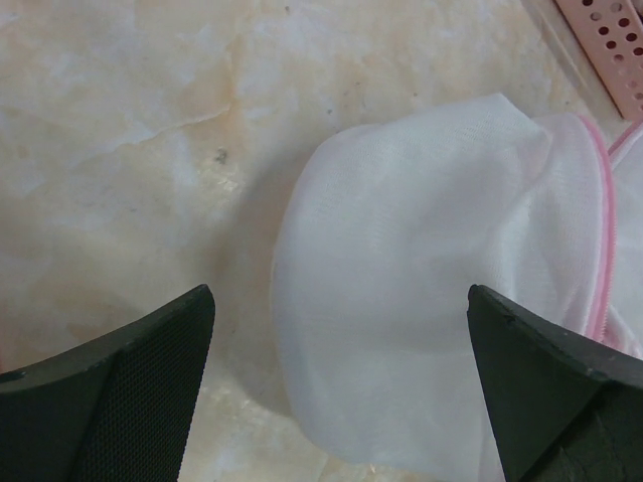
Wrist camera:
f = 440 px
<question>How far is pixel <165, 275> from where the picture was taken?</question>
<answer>185 millimeters</answer>
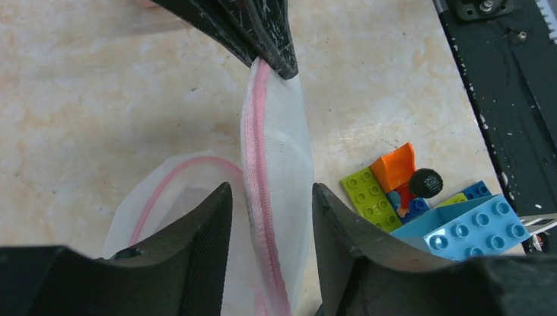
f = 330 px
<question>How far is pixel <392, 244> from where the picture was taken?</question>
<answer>82 millimeters</answer>
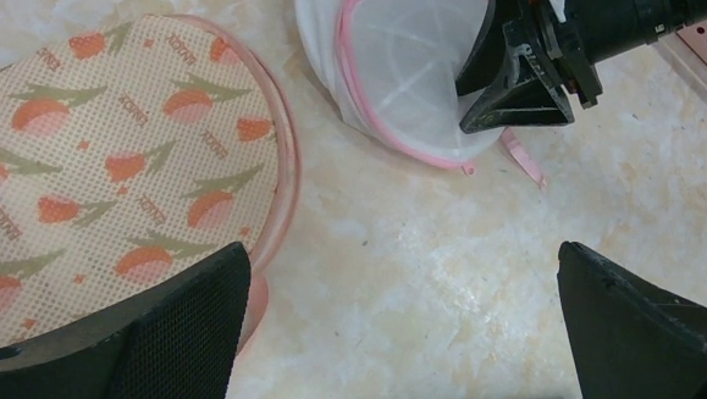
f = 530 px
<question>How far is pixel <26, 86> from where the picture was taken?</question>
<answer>321 millimeters</answer>
